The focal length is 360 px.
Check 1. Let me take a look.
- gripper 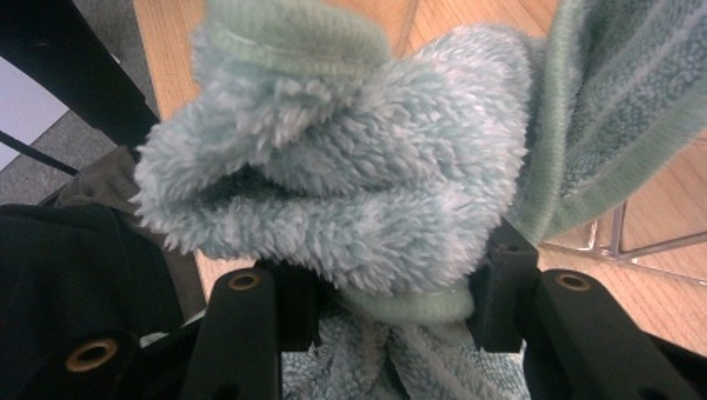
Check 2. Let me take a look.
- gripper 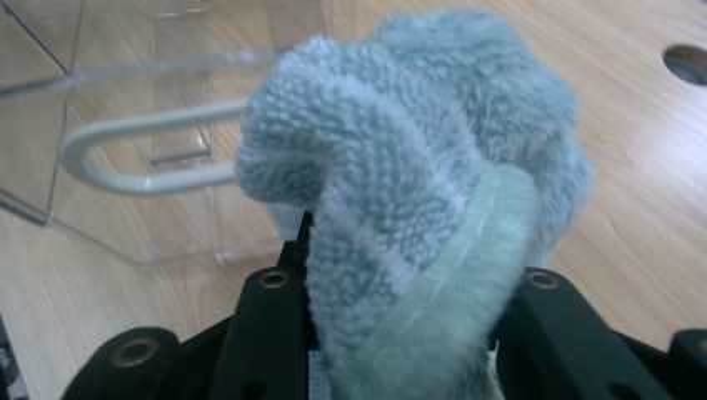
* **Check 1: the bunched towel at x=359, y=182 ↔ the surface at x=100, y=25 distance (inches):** 51.9
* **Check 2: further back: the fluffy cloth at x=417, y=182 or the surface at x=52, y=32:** surface at x=52, y=32
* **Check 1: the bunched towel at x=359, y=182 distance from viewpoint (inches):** 2.8
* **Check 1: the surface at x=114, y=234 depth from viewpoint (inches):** 8.9
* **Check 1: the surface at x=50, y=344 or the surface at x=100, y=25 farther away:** surface at x=100, y=25
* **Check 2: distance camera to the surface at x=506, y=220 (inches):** 3.0
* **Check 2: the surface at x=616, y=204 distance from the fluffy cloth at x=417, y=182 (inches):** 9.5
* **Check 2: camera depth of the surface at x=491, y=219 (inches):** 3.0
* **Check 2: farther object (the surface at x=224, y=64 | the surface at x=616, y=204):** surface at x=224, y=64
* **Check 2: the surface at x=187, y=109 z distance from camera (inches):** 10.3
